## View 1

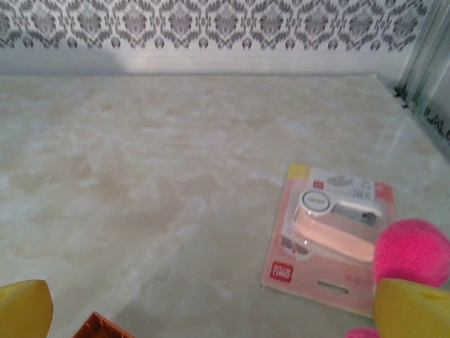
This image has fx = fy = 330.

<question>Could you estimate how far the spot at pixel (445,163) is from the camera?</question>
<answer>34.2 centimeters</answer>
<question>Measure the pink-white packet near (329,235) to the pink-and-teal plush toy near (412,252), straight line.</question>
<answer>7.2 centimeters</answer>
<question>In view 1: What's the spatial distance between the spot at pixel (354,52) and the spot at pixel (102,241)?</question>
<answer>41.2 centimeters</answer>
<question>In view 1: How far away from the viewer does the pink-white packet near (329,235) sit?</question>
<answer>24.4 centimeters</answer>
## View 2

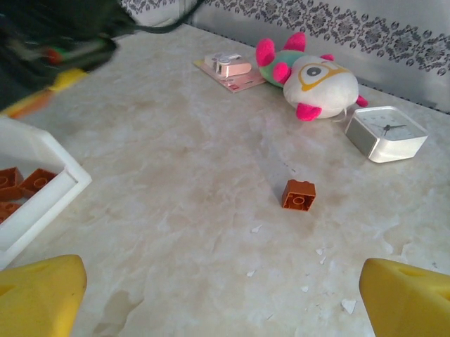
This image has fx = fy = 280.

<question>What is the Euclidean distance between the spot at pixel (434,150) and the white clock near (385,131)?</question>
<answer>10.6 centimeters</answer>
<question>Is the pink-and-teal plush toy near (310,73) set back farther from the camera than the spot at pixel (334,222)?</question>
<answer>Yes</answer>
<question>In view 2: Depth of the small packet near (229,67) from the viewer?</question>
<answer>52.5 centimeters</answer>
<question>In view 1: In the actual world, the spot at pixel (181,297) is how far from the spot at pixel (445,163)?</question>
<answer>29.8 centimeters</answer>
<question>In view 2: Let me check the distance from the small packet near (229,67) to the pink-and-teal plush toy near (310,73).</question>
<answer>16.1 centimeters</answer>
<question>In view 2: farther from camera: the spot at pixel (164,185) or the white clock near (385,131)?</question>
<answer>The white clock near (385,131)</answer>
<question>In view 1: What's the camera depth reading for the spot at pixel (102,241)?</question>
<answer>25.3 centimeters</answer>
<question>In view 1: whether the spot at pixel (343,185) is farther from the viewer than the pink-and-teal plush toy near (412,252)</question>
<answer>Yes</answer>
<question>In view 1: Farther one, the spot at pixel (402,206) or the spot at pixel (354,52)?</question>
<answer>The spot at pixel (354,52)</answer>
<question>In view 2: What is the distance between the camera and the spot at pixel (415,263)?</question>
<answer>29.9 centimeters</answer>
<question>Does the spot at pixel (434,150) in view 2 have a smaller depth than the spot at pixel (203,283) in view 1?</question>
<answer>No</answer>
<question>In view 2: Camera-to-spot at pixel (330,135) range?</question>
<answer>44.4 centimeters</answer>
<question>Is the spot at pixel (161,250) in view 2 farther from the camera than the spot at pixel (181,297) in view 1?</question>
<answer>Yes</answer>
